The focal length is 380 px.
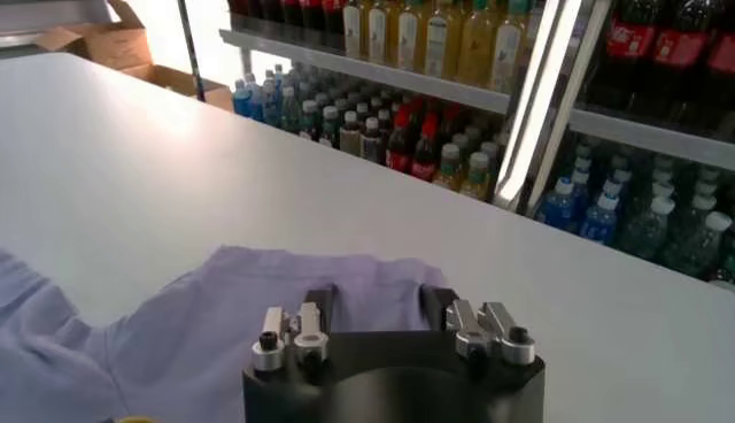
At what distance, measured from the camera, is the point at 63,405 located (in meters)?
0.170

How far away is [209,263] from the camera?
0.241 meters

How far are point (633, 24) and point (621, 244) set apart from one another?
38.7cm

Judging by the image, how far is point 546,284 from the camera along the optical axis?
0.783ft

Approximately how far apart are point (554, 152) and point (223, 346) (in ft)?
2.170

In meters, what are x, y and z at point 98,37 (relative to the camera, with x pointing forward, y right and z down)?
(2.036, -1.495, -0.960)

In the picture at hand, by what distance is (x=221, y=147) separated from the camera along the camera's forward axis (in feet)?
1.203

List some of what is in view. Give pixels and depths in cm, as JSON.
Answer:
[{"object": "shelves", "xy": [482, 86], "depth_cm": 74.9}]

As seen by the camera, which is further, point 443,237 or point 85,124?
point 85,124

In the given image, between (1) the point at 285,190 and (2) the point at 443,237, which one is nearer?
(2) the point at 443,237

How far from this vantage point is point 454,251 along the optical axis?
26.0cm

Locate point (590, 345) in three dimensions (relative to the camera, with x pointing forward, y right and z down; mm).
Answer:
(205, 120, 72)

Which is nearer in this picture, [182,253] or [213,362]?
[213,362]

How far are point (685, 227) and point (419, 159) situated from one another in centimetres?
52.2

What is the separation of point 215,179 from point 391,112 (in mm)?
760

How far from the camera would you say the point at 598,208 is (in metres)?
0.723

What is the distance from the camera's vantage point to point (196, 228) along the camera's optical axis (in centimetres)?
27.1

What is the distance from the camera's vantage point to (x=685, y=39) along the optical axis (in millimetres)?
557
